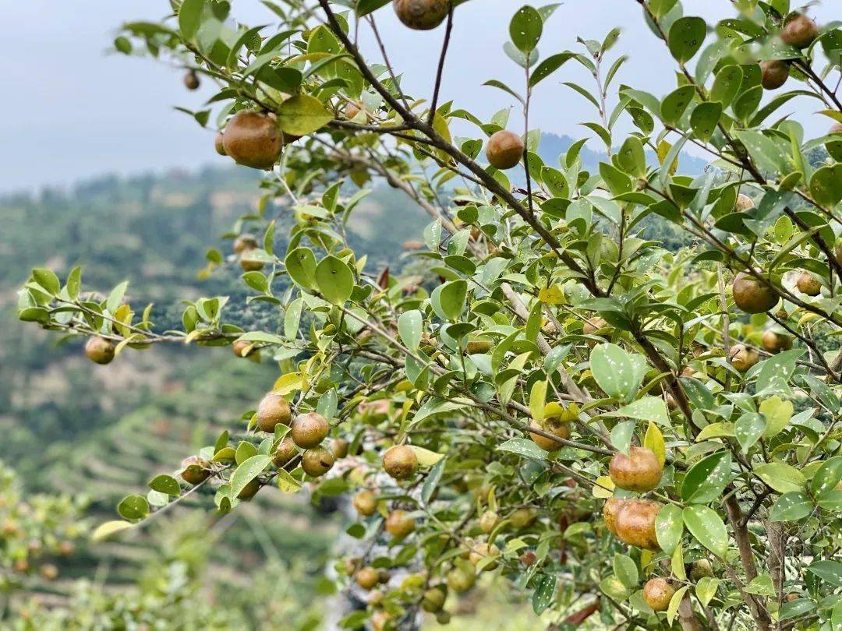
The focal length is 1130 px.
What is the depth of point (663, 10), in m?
0.764
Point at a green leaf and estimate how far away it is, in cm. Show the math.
Pixel: (617, 371)
Edge pixels: (595, 347), (637, 391)
Apparent size = sqrt((637 - 595)^2 + (391 - 347)^2) = 61 px
Physical size: about 3.9 cm
Distance from the camera = focal length * physical size / apparent size = 1130 * 3.9 / 61 = 72.2 cm
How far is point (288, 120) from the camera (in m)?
0.683
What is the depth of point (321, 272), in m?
0.773
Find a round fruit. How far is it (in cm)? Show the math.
Pixel: (252, 139)
Edge pixels: (229, 120), (277, 159)
Apparent size = sqrt((277 - 229)^2 + (159 - 120)^2) = 62 px
Physical size: about 3.7 cm
Distance from the camera = focal length * physical size / apparent size = 1130 * 3.7 / 62 = 67.4 cm
